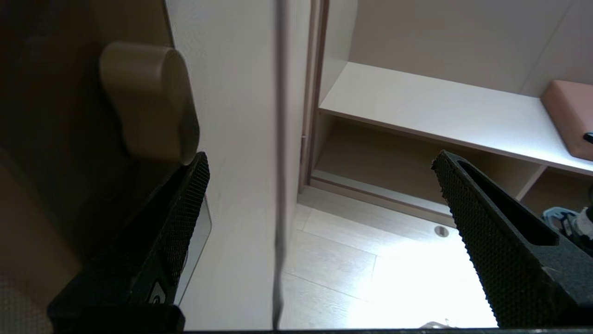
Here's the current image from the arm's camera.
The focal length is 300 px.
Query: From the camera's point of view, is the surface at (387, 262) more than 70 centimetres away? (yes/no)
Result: Yes
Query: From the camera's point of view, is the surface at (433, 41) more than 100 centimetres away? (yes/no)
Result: Yes
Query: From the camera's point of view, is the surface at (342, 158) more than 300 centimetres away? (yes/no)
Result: No
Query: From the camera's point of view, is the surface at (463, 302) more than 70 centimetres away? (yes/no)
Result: Yes
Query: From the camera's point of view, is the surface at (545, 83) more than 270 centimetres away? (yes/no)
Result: No
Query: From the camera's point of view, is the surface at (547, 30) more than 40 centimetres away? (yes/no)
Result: Yes
